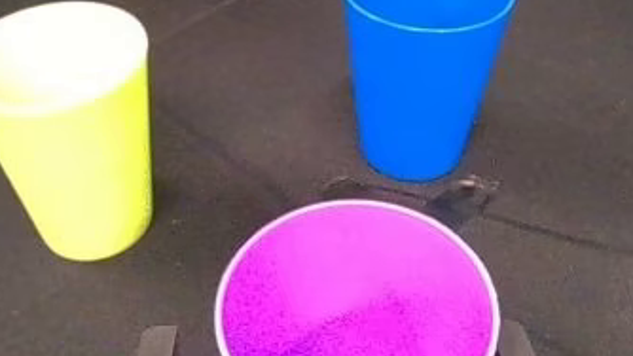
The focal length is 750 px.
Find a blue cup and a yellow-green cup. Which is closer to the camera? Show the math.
Blue cup: at (425, 4), depth ≈ 31.5 cm
Yellow-green cup: at (52, 80), depth ≈ 27.5 cm
Depths: 27.5 < 31.5
Answer: yellow-green cup
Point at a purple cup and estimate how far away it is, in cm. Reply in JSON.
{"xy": [355, 311], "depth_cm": 20.9}
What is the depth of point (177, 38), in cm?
40.2
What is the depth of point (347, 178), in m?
0.316
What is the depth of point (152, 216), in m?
0.302
